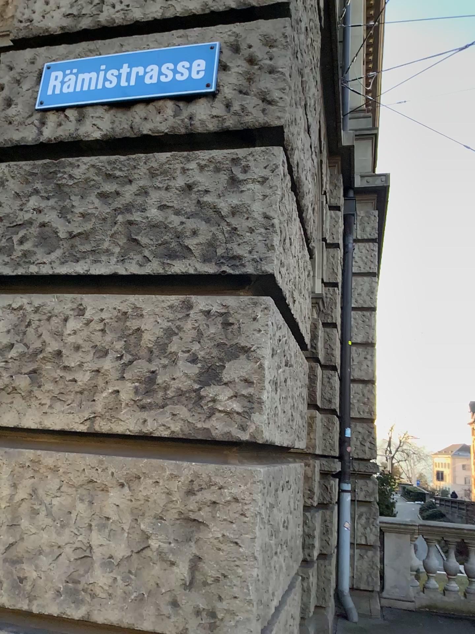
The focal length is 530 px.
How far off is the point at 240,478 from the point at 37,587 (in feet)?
2.23

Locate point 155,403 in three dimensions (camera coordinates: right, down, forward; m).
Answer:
(-0.24, 0.28, 1.58)

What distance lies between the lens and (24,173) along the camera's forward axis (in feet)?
6.38

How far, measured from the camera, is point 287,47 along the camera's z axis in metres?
1.81

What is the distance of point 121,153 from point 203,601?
147 centimetres

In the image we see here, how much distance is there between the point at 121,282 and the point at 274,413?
0.69m

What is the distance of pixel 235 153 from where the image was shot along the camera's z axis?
1.74 m

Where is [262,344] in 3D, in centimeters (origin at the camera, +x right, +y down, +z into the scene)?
(8, 11, 163)

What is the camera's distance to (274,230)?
5.54 feet

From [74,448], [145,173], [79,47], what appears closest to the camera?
[74,448]

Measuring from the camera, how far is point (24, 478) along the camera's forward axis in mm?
1613

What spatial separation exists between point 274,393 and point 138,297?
1.80 ft

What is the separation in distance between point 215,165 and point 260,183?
168 millimetres

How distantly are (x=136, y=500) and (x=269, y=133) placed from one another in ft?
4.02

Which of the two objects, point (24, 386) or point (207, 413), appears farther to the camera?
point (24, 386)

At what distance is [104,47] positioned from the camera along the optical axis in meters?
2.02

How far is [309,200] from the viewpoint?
173cm

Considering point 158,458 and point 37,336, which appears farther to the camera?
point 37,336

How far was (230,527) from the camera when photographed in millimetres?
1433

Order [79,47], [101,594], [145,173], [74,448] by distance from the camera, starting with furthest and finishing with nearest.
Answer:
[79,47]
[145,173]
[74,448]
[101,594]

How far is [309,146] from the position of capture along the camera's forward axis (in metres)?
1.74

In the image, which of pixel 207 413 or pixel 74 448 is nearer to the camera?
pixel 207 413

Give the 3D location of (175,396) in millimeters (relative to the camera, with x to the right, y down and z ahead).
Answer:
(-182, 257, 1572)
